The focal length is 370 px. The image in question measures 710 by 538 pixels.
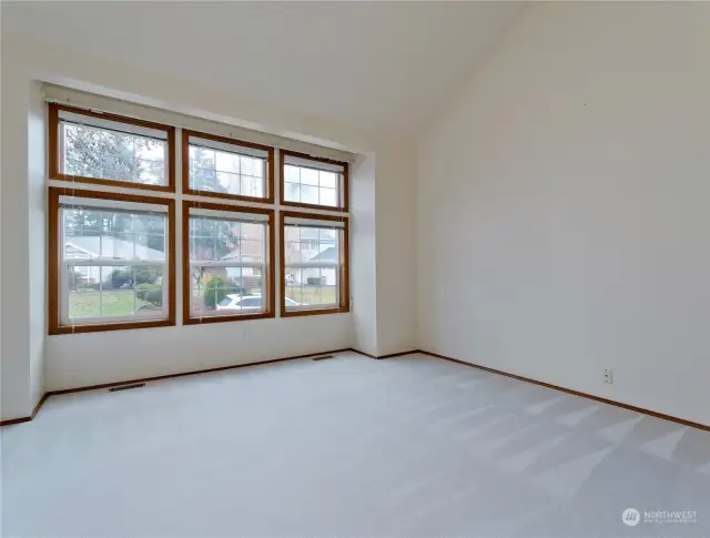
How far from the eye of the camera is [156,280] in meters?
3.81

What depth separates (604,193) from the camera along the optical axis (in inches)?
121

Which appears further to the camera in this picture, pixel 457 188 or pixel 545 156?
pixel 457 188

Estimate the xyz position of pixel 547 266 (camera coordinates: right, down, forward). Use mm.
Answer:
(1842, -21, 3510)

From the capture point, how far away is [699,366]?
2.61 meters

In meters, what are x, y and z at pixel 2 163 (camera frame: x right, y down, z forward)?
(-2.53, -0.76, 2.63)

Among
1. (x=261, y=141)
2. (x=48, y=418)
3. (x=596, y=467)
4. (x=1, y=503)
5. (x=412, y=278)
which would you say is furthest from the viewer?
(x=412, y=278)

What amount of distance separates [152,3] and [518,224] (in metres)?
3.66

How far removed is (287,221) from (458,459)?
3.30 m

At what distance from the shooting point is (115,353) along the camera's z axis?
3520 millimetres

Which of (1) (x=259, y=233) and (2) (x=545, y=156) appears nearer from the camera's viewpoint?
(2) (x=545, y=156)

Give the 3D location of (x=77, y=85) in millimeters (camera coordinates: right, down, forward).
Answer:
(-2247, -1480, 2965)

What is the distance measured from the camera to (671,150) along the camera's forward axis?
8.89 feet

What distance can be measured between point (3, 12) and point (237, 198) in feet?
7.21

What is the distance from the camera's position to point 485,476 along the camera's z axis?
77.8 inches

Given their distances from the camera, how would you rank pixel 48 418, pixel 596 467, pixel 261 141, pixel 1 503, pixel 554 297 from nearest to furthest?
1. pixel 1 503
2. pixel 596 467
3. pixel 48 418
4. pixel 554 297
5. pixel 261 141

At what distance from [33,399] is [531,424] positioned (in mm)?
3759

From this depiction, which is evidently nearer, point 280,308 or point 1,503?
point 1,503

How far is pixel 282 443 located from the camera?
237 cm

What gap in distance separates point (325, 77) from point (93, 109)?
2130 mm

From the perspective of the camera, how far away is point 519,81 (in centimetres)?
371

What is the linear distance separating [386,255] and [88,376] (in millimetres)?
3368

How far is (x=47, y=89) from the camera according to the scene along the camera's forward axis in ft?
10.0
